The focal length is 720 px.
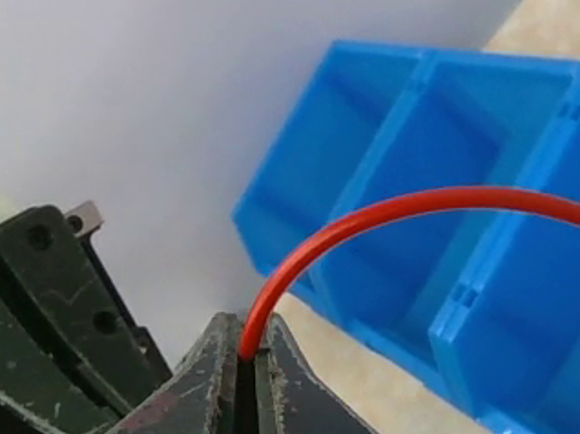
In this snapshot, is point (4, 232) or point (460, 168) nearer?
point (4, 232)

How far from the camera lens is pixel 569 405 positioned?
483 millimetres

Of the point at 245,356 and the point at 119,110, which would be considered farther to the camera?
the point at 119,110

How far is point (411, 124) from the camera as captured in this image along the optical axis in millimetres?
577

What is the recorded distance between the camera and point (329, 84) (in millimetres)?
708

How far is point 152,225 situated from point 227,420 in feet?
2.20

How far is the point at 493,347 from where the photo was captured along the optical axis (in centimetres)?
45.9

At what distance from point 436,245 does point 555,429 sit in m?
0.19

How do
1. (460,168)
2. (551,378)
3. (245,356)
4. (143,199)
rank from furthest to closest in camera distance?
(143,199) > (460,168) > (551,378) > (245,356)

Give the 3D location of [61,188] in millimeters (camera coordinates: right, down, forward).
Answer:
(-223, -28, 689)

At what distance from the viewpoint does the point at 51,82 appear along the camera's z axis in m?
0.64

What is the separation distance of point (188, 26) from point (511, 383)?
0.42 meters

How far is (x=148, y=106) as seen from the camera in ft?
2.24

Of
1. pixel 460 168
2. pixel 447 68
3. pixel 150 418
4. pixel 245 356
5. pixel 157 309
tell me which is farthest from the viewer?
pixel 157 309

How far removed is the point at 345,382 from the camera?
64.9cm

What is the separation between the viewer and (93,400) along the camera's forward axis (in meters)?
0.20

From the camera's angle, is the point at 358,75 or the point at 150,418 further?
the point at 358,75

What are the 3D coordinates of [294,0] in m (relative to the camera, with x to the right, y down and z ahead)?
(0.004, -0.206, 0.683)

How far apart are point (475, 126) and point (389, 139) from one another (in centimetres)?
8.5

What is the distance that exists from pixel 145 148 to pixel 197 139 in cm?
5.3

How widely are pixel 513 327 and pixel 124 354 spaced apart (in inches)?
12.87

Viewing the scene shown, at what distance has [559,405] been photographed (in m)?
0.49

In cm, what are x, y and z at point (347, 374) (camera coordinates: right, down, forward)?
(5.2, 14.4, 65.1)
